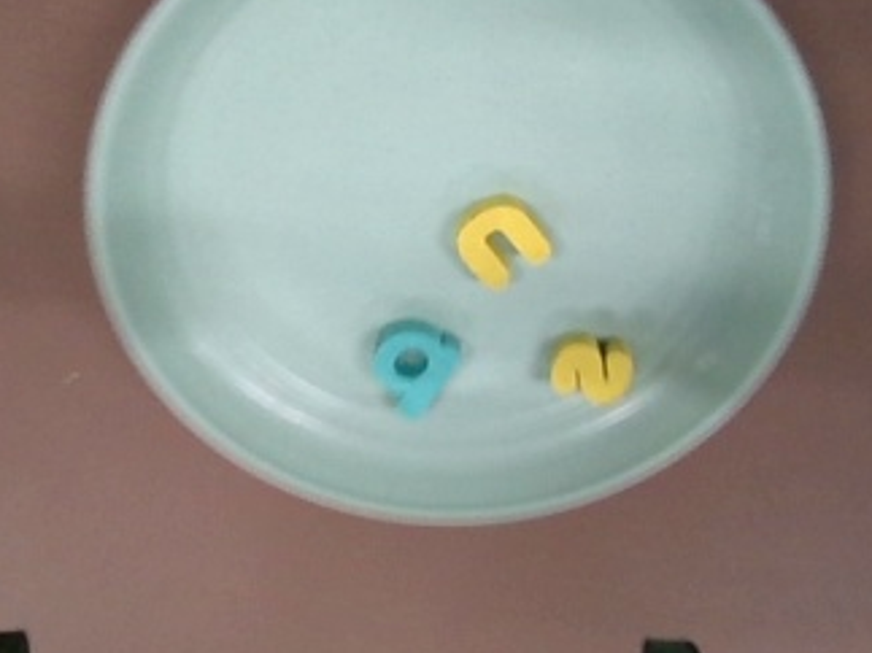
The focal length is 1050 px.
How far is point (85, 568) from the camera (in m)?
0.388
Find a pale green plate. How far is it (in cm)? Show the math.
Location: (411, 47)
Edges: (87, 194), (827, 194)
Size in the image = 827 - 87 = 740 px
Actual size ~ 19.4 cm
Distance from the camera = focal length * actual size / size in the image = 1050 * 19.4 / 740 = 27.5 cm
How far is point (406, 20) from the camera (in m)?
0.273
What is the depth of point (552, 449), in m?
0.332
